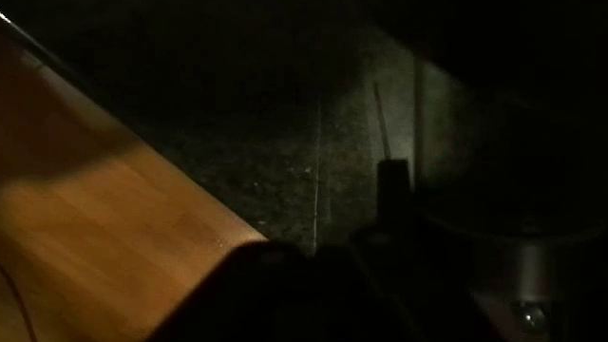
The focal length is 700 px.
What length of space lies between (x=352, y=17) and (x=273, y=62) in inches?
2.29

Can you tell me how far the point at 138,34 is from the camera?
44.0 centimetres

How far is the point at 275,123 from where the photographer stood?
1.515 ft

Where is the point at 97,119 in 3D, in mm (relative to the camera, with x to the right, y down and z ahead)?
(-415, -107, 1462)

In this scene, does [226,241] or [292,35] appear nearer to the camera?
[292,35]

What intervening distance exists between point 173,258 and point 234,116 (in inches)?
47.12

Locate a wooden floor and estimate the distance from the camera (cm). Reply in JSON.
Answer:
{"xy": [46, 208], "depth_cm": 155.7}

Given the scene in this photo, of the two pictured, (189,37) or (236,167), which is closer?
(189,37)

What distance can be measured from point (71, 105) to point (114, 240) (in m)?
0.322

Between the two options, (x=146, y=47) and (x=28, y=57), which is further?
(x=28, y=57)

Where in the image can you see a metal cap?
(521, 268)

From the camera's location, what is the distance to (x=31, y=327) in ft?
5.574

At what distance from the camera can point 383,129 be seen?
1.511 feet

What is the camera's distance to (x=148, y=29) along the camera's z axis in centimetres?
43.9

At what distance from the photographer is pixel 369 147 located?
0.466 m

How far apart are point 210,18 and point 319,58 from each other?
0.071 metres

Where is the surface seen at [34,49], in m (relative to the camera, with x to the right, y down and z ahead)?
(-0.167, -0.076, 0.451)

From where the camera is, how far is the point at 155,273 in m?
1.629

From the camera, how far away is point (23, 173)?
4.986 feet
